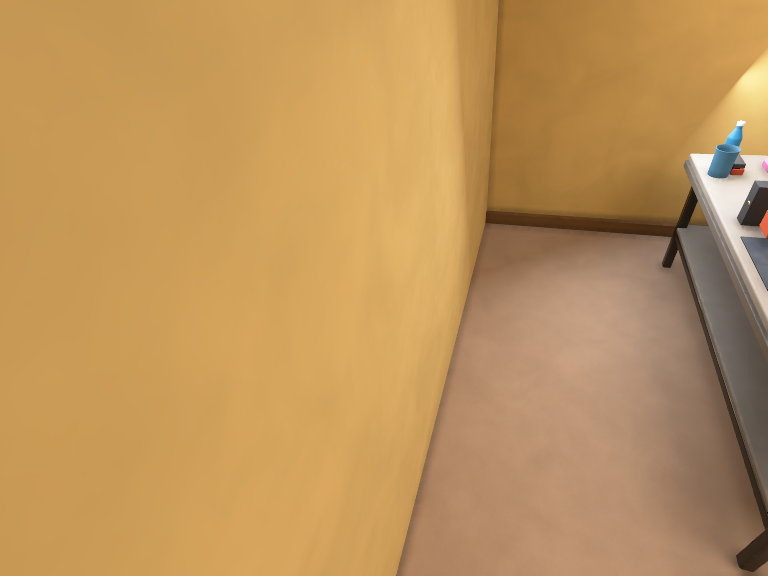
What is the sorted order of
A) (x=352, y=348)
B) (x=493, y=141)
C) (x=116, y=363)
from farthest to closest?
(x=493, y=141) > (x=352, y=348) > (x=116, y=363)

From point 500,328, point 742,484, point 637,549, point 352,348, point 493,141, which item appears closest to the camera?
point 352,348

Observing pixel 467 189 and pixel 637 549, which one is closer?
pixel 637 549

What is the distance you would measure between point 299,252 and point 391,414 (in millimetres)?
794

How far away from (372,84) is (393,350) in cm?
69.0

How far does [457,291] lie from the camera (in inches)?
93.47

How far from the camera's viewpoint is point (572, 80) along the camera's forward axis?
270.5 cm

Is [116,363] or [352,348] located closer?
[116,363]

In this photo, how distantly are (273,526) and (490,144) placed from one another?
2.961 meters

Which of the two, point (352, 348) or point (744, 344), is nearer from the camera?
point (352, 348)

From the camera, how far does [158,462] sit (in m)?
0.425

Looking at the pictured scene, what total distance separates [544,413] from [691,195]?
1561 millimetres

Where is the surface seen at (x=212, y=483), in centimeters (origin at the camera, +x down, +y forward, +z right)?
(22.9, 51.0, -20.1)

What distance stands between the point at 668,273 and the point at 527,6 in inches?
73.17

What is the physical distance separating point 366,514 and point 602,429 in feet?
4.537

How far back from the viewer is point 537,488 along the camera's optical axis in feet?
6.120

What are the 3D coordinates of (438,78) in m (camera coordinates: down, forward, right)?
(-0.648, 1.347, 0.169)

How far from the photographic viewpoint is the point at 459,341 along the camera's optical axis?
8.352ft

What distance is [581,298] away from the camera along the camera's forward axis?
2.713 meters

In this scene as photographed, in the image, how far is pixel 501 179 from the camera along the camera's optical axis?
3.258 meters

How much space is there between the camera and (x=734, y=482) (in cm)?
180.3

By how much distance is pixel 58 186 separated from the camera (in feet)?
0.996

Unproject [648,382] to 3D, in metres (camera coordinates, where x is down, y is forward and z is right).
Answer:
(0.479, 2.207, 1.340)
